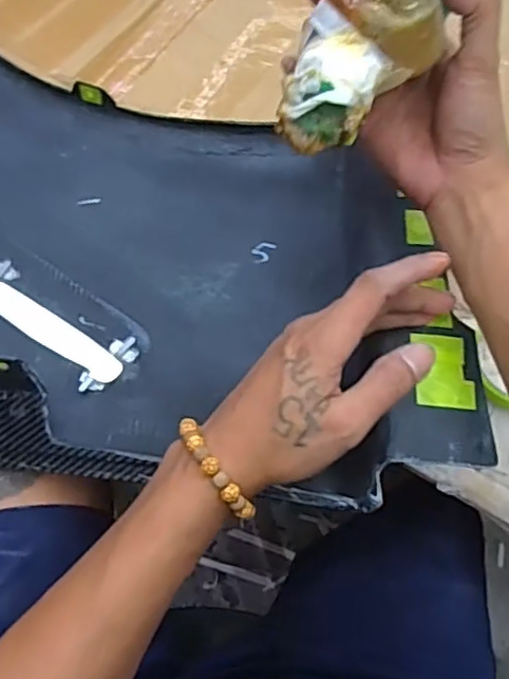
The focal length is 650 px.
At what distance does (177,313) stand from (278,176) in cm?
16.2

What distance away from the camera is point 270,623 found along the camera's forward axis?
532mm

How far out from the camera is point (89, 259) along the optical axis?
0.519 metres

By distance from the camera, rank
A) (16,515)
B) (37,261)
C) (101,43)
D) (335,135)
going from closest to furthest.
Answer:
(335,135)
(16,515)
(37,261)
(101,43)

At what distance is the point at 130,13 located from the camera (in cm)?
72.2

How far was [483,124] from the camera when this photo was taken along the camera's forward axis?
365mm

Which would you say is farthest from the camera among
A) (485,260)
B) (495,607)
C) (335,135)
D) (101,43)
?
(495,607)

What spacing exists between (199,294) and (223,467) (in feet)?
0.635

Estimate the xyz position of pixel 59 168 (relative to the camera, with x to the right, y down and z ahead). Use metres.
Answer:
(-0.177, -0.155, 0.570)

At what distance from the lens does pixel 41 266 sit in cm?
52.1

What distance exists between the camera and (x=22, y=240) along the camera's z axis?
532mm

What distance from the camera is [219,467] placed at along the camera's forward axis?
0.343m

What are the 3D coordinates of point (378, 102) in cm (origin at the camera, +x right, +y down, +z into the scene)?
(7.8, -15.0, 40.3)

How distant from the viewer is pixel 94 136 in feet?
1.942

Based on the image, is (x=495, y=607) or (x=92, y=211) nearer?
(x=92, y=211)

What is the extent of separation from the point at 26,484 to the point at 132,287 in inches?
6.46

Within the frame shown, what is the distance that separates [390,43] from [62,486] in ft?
1.168

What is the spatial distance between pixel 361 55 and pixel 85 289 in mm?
285

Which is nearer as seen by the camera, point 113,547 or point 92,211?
point 113,547

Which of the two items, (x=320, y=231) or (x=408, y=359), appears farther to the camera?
(x=320, y=231)

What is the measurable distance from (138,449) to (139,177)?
0.249 m

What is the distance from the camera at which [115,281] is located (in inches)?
20.09

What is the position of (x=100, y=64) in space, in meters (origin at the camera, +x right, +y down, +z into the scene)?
(-0.170, -0.303, 0.689)
